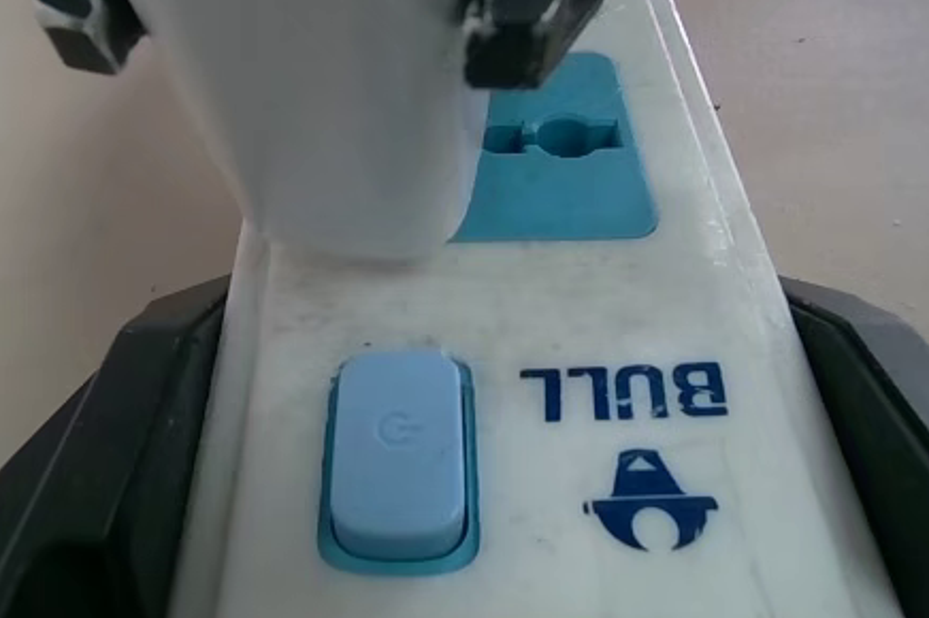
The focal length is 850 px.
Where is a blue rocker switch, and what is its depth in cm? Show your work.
Position in the image: (401, 454)
Opposite edges: (397, 352), (397, 561)
Span in the image = 561 − 352 = 209 px
Real span ≈ 1.9 cm
Depth = focal length × real span ÷ span in the image = 850 × 1.9 ÷ 209 = 7.7 cm
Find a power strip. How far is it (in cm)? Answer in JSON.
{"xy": [693, 297], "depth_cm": 8.8}
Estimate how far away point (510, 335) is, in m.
0.086
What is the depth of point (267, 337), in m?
0.087
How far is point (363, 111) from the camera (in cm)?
6.1
